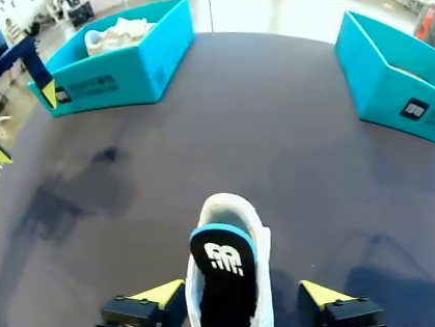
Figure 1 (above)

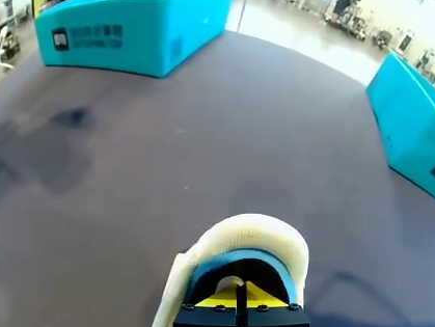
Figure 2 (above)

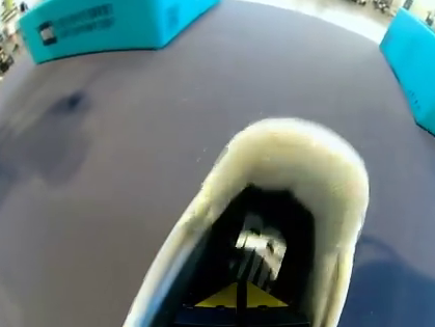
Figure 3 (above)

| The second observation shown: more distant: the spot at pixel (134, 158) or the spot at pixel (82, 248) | the spot at pixel (134, 158) |
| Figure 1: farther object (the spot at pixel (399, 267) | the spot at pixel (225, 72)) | the spot at pixel (225, 72) |
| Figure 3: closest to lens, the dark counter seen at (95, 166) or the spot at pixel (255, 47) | the dark counter seen at (95, 166) |
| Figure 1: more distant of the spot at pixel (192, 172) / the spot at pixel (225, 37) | the spot at pixel (225, 37) |
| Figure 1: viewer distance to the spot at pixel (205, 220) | 194 mm |
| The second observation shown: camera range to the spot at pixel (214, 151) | 251 mm |
